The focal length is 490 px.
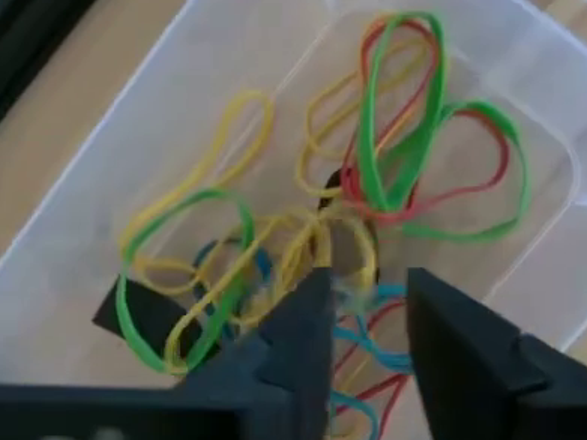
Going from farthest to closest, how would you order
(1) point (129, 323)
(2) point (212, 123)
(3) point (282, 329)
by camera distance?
1. (2) point (212, 123)
2. (1) point (129, 323)
3. (3) point (282, 329)

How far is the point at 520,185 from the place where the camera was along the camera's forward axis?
0.614ft

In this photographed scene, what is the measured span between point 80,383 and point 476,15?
228 mm

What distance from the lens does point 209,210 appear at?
0.205 metres

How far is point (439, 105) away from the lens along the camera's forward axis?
7.13 inches

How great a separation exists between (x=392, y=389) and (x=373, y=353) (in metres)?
0.019

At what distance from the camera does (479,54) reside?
0.186m

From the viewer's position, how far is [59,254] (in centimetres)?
21.6

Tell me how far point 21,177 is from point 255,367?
196 mm

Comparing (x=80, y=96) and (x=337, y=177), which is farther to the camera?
(x=80, y=96)

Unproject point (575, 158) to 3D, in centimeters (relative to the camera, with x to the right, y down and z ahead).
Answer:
(11.0, -2.4, 18.4)

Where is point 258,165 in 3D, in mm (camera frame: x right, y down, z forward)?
(-14, -22, 201)

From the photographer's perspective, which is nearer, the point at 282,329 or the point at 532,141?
the point at 282,329

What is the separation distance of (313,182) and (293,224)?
0.063ft

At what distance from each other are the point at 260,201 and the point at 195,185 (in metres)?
0.028

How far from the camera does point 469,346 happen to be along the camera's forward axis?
6.9 centimetres

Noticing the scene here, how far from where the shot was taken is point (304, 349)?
6.9 cm

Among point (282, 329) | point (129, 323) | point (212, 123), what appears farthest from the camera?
point (212, 123)

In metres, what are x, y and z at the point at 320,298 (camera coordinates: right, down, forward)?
(0.005, 0.014, 0.088)

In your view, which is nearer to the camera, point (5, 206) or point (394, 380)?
point (394, 380)

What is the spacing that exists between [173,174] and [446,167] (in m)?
0.112

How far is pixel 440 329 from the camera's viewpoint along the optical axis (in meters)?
0.080

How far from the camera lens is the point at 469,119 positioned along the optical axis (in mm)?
188
